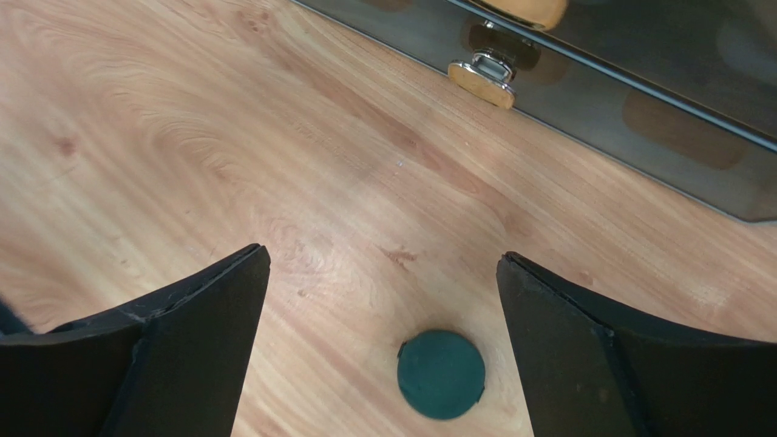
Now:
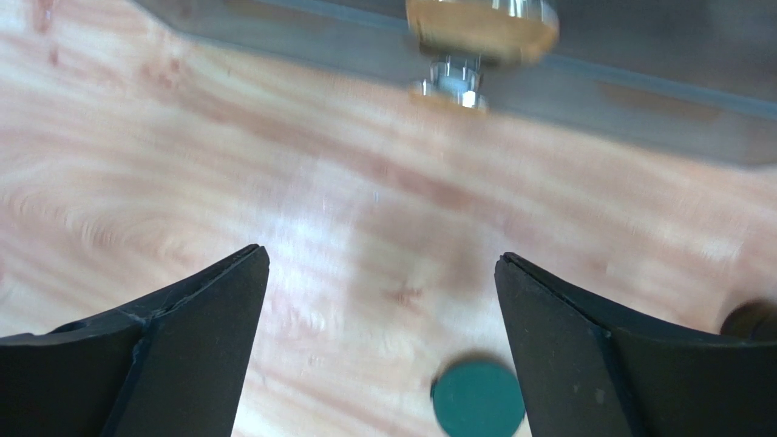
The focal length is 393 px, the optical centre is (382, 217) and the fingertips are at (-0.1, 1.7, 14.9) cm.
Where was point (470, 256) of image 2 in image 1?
[468, 238]
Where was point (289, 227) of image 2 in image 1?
[318, 171]
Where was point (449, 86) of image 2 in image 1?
[484, 73]
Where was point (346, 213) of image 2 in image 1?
[369, 172]
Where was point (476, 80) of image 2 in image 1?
[509, 75]
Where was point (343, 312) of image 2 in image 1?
[342, 258]
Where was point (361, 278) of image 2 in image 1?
[365, 232]
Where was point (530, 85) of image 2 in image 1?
[560, 98]
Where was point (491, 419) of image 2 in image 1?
[448, 390]
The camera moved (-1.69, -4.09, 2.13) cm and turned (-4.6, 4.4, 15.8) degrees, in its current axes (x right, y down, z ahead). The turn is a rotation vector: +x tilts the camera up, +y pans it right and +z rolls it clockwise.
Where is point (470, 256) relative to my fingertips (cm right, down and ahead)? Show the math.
Match in image 1: (468, 238)
Lens distortion: small
Without the rotation = (468, 238) rotated by (4.6, -4.4, -15.8) degrees = (435, 187)
Shift in y = 187 − 256 = -69 px
Pixels from centre = 187 − 217 = -30 px
Depth = (focal length × move down − pixels from centre × move ahead) / shift = (393 × (-4.09) − (-30) × 2.13) / (-69) = (-1607.37 − (-63.9)) / (-69) = -1543.47 / (-69) = 22.4 cm
Right of the camera = (x − centre x) × depth / focal length = (470 − 382) × 22.4 / 393 = 5.0 cm
Down from the camera = (y − centre y) × depth / focal length = (256 − 217) × 22.4 / 393 = 2.2 cm
Offset = (right, down, depth) − fingertips = (5.0, 2.2, 22.4) − (-0.1, 1.7, 14.9) = (5.1, 0.5, 7.5) cm
Between the fingers? no
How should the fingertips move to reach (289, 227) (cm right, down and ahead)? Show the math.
Match in image 1: (318, 171)
Lens distortion: small
Without the rotation = (318, 171) rotated by (4.6, -4.4, -15.8) degrees = (271, 162)
Shift in y = 162 − 227 = -65 px
Pixels from centre = 162 − 217 = -55 px
Depth = (focal length × move down − pixels from centre × move ahead) / shift = (393 × (-4.09) − (-55) × 2.13) / (-65) = (-1607.37 − (-117.15)) / (-65) = -1490.22 / (-65) = 22.9 cm
Right of the camera = (x − centre x) × depth / focal length = (289 − 382) × 22.9 / 393 = -5.4 cm
Down from the camera = (y − centre y) × depth / focal length = (227 − 217) × 22.9 / 393 = 0.6 cm
Offset = (right, down, depth) − fingertips = (-5.4, 0.6, 22.9) − (-0.1, 1.7, 14.9) = (-5.3, -1.1, 8.0) cm
Between the fingers? no
